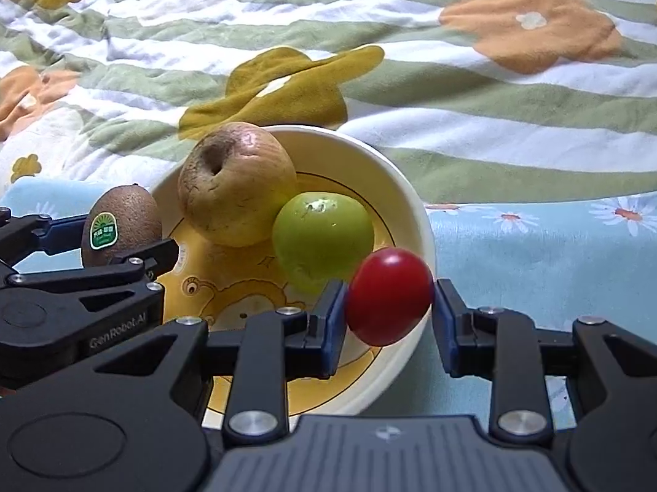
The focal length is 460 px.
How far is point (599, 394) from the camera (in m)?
0.065
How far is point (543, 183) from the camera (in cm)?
49.6
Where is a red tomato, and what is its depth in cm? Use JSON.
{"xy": [389, 305], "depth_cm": 12.8}
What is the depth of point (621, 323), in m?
0.226
